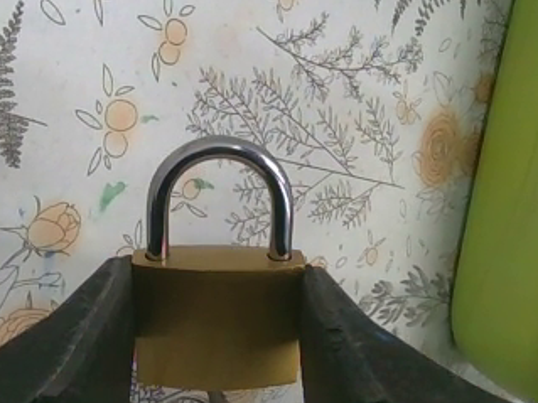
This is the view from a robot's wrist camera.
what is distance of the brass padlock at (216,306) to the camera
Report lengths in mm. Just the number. 135
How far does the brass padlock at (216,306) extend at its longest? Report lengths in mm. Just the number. 55
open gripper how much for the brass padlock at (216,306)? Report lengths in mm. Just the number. 35
